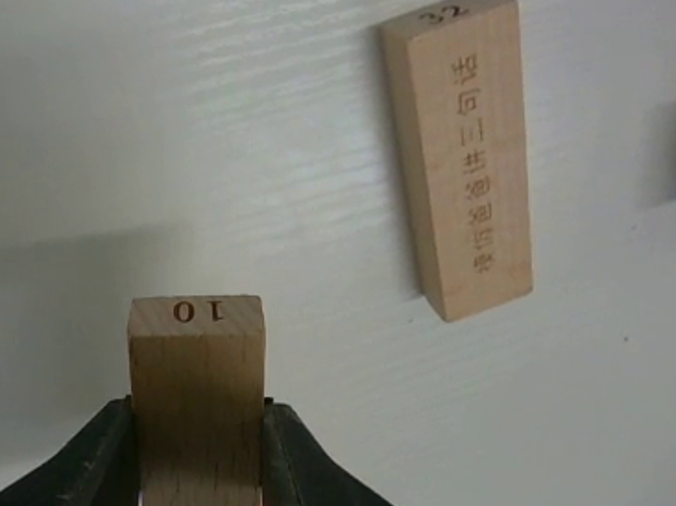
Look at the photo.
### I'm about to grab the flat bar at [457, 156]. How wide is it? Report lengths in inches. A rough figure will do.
1in

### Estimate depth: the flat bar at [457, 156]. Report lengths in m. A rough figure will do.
0.16m

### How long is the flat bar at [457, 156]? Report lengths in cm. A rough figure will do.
7cm

